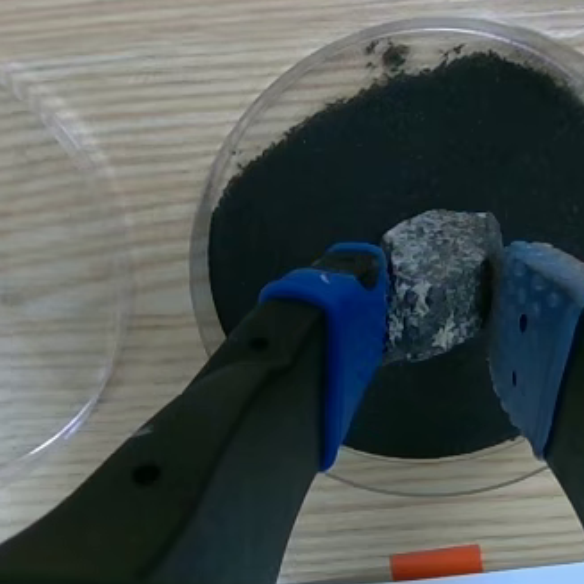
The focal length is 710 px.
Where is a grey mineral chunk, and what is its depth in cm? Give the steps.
Pixel: (436, 283)
Edge pixels: (392, 286), (489, 285)
Apparent size = √((489 - 392)² + (286 - 285)²) = 97 px
True size ≈ 2.0 cm
Distance from the camera = focal length · true size / apparent size = 710 · 2.0 / 97 = 14.6 cm
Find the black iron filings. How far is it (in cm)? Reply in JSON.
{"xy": [425, 172], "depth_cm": 13.6}
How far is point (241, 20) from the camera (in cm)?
13.0
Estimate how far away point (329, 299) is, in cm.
11.7
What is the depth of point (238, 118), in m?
0.13
